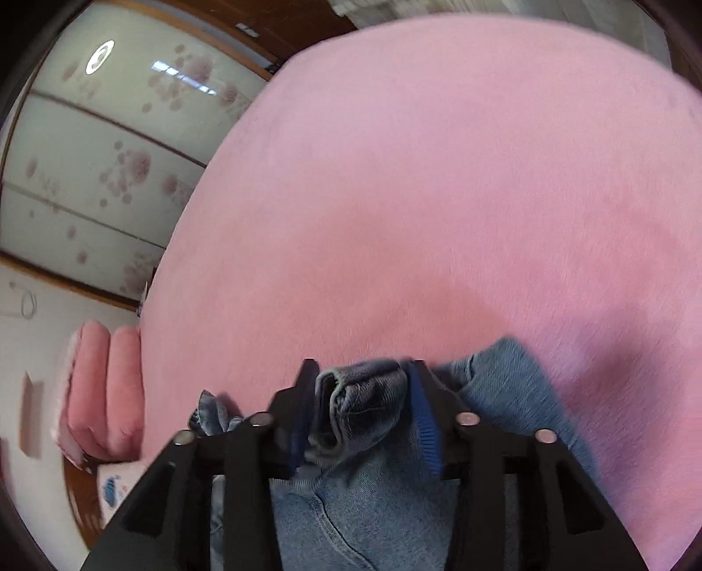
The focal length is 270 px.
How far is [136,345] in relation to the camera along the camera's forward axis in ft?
3.619

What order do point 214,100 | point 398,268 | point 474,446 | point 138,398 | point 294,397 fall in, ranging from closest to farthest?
point 474,446, point 294,397, point 398,268, point 138,398, point 214,100

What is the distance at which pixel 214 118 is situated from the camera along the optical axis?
1.411 metres

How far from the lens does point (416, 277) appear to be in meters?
0.170

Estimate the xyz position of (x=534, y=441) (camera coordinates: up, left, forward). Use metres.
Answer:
(-0.044, -0.055, 0.061)

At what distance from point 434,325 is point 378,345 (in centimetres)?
4.1

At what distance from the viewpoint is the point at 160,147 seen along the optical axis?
1.311 m

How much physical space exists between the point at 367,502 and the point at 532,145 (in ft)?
0.824

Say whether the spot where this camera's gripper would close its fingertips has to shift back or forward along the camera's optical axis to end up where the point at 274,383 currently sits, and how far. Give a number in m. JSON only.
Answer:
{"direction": "forward", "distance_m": 0.110}

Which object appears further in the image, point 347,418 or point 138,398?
point 138,398

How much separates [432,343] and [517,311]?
52 mm

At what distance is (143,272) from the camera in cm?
177.2

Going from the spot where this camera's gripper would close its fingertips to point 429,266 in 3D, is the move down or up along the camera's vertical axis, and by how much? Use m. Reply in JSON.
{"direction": "up", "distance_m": 0.056}

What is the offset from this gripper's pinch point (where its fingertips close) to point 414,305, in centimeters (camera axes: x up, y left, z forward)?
(3.2, -3.6, 3.7)

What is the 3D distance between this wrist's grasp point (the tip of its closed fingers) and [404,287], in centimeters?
7.0

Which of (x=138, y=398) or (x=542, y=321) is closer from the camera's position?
(x=542, y=321)

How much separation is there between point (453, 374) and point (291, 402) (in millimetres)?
86

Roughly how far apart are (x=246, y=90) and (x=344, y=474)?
218.0 centimetres

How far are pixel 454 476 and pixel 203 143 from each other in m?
2.154

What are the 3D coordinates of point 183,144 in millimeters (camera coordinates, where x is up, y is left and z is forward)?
(1096, 1235, 1400)

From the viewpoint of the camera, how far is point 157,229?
165.4 centimetres

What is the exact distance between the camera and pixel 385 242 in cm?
19.4

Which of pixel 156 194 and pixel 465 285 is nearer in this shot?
pixel 465 285

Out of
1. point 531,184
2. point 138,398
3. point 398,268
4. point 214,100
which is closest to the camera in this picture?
point 531,184

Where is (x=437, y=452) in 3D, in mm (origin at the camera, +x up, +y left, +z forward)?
(-45, -24, 67)

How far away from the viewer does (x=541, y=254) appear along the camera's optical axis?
0.121 meters

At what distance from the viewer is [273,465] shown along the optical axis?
0.063m
